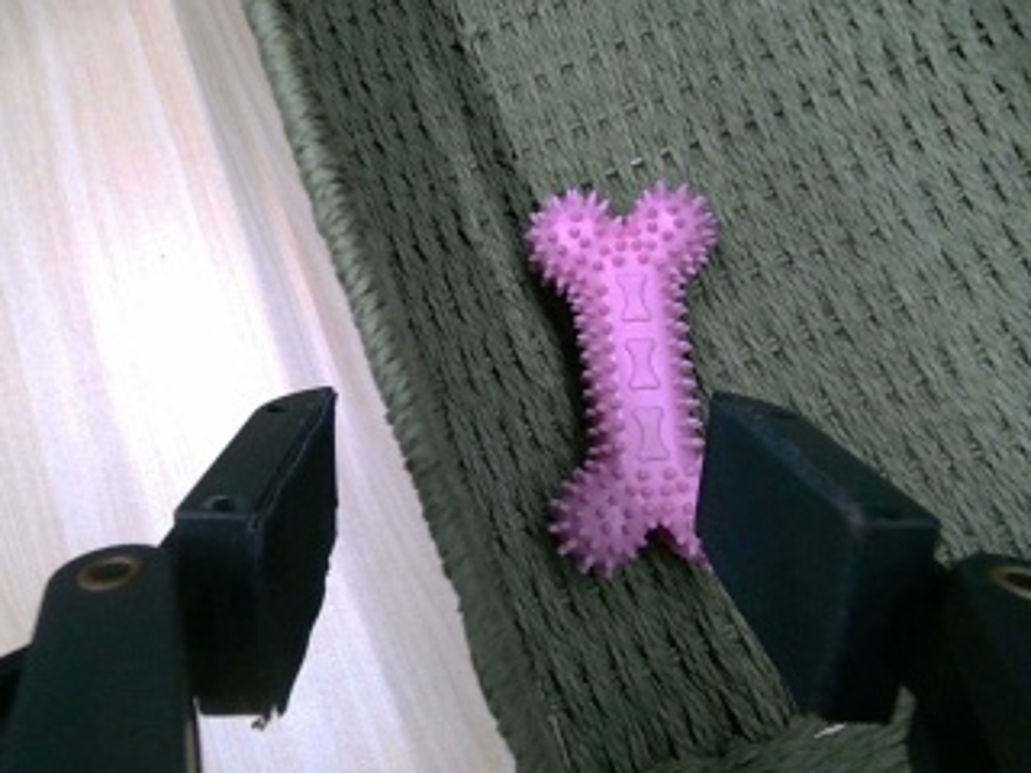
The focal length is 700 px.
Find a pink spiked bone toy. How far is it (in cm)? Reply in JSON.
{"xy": [620, 265], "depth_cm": 20.8}
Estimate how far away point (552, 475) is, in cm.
22.7
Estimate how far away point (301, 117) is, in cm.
13.1
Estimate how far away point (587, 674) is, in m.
0.21
